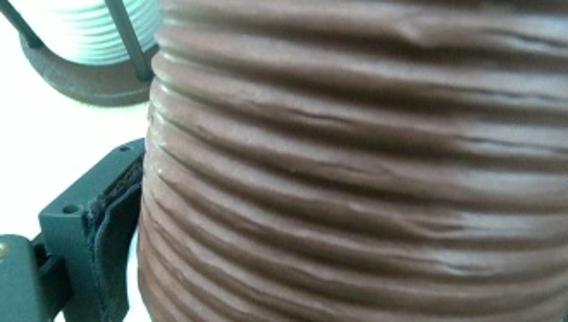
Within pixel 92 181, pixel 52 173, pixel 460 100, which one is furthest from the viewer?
pixel 52 173

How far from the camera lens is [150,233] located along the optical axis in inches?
2.46

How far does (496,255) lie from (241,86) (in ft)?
0.126

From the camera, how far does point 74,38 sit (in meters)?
0.180

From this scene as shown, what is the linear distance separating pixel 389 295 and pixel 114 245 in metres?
0.055

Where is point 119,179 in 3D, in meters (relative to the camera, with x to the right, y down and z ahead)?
(-0.034, 0.004, 0.078)

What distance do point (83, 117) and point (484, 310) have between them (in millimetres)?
211

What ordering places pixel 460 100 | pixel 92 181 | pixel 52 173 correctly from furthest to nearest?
pixel 52 173 → pixel 92 181 → pixel 460 100

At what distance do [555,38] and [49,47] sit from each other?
0.233 m

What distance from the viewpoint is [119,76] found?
0.201m

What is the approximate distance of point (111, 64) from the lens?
20.2 cm

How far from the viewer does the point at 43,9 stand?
0.162 meters

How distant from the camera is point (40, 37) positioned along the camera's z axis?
19.1 centimetres

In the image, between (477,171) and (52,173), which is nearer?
(477,171)

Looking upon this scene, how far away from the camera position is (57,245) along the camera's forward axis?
69 mm

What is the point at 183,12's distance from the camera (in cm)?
5.3

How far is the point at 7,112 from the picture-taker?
0.663ft

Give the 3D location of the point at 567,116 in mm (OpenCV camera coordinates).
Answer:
(33, -5, 43)

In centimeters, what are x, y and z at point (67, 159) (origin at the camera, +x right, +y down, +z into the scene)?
(-11.4, -0.1, 19.6)

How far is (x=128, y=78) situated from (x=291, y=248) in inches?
7.25

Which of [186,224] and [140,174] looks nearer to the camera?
[186,224]

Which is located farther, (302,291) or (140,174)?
(140,174)

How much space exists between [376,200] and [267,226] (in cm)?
1.4
